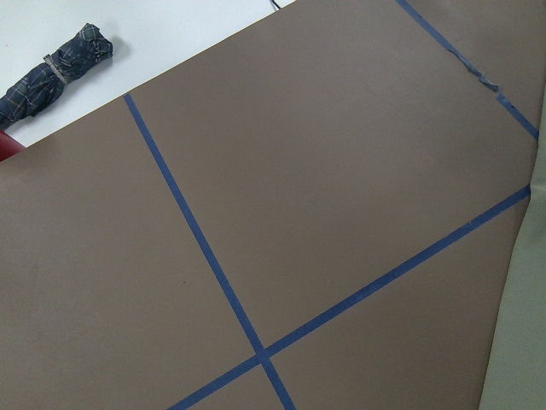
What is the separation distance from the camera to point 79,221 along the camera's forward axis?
494 millimetres

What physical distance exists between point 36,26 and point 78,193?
1.552 ft

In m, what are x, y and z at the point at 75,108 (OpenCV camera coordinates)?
(-0.343, -0.170, 0.687)

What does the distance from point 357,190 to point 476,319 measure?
18.2cm

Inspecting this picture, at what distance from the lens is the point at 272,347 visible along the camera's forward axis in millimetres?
415

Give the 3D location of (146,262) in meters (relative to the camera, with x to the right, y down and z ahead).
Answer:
(-0.149, 0.065, 0.464)

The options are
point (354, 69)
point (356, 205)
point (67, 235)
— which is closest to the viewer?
point (356, 205)

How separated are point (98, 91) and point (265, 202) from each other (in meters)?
0.419

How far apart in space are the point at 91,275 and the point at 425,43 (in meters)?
0.515

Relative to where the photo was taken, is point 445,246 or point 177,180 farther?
point 177,180

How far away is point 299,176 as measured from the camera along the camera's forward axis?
1.577ft

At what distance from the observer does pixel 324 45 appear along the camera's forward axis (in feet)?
1.792

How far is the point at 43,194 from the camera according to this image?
0.515 meters

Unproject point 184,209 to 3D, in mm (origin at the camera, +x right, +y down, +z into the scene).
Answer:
(-108, 3, 483)

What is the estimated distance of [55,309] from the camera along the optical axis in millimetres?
457

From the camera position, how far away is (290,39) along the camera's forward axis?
55.7cm

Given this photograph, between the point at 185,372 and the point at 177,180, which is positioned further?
the point at 177,180

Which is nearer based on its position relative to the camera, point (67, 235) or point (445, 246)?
point (445, 246)

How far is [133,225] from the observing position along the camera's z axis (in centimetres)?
48.3

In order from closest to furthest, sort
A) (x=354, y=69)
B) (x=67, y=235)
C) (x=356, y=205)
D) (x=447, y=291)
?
(x=447, y=291), (x=356, y=205), (x=67, y=235), (x=354, y=69)

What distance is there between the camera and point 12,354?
44.3 cm

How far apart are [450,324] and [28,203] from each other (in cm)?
52.3

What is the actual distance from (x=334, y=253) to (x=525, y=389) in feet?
0.719
